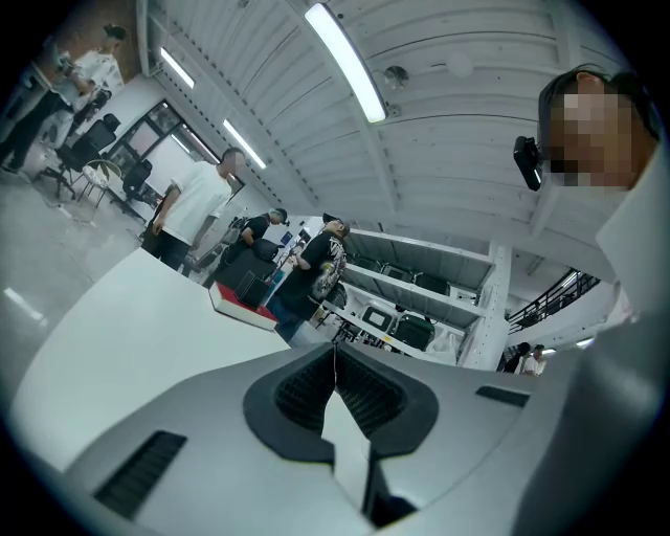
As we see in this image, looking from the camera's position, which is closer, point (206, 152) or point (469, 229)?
point (469, 229)

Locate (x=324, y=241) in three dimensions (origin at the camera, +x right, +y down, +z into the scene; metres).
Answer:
(-0.085, -0.192, 1.238)

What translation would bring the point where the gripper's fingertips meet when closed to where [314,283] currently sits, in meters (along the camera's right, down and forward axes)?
(-0.165, 0.083, 1.109)

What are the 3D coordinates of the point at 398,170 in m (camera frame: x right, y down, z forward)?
(0.971, -1.465, 2.123)

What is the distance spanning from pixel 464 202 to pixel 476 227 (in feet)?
1.768

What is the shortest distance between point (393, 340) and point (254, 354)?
3.138 feet

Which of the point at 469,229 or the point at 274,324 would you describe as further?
the point at 469,229

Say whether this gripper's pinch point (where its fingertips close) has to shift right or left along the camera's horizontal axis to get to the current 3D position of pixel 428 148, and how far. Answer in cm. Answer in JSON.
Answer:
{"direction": "right", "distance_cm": 119.4}

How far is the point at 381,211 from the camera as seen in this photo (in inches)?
122.19

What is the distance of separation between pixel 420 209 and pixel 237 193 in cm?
474.4

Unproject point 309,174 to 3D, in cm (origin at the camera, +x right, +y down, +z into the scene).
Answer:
(-56.2, -202.1, 320.4)

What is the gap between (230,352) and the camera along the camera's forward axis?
324 mm

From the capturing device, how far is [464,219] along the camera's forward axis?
2113 millimetres

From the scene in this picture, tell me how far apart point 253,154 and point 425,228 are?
387.0 centimetres

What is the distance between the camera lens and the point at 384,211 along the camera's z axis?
3.046 m

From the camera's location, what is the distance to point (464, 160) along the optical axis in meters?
1.434

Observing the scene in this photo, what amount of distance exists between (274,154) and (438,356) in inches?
163.32

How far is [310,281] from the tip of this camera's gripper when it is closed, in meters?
1.130

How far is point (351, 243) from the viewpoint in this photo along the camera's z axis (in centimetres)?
222.6

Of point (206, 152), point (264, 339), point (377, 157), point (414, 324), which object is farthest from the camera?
point (206, 152)

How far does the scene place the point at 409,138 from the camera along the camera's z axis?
161.0 cm

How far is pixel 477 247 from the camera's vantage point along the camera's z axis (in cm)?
233.3

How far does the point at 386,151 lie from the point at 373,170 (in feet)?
1.433

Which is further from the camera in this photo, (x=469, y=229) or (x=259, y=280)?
(x=469, y=229)

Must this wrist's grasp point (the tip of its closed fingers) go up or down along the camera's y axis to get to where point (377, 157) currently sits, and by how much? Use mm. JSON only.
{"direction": "up", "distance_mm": 1610}

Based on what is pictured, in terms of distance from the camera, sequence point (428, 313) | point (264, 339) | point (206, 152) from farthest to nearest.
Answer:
1. point (206, 152)
2. point (428, 313)
3. point (264, 339)

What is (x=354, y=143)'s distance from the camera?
2.083 meters
